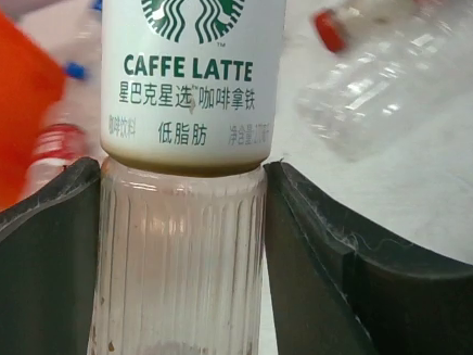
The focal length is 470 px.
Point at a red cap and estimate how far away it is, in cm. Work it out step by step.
Location: (329, 26)
Opposite edges: (321, 12), (340, 51)
Apparent size = √((340 − 321)² + (51 − 12)²) = 43 px
Real size ≈ 4.1 cm
Distance from the camera = focal length × real size ÷ apparent size = 470 × 4.1 ÷ 43 = 44.8 cm
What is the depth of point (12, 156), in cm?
59.8
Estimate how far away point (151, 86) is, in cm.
11.2
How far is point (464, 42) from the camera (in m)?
0.375
